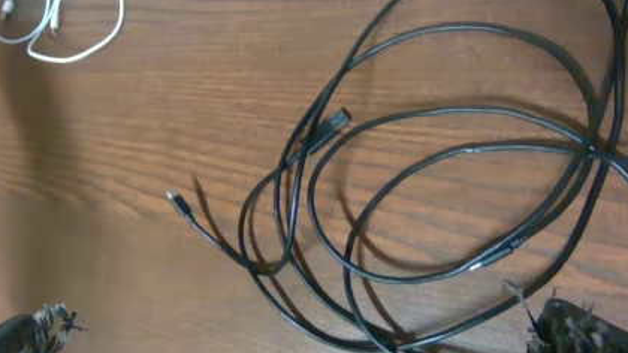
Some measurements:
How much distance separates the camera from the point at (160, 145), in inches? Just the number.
17.4
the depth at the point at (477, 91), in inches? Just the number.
12.9
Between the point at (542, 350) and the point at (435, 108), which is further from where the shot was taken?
point at (435, 108)
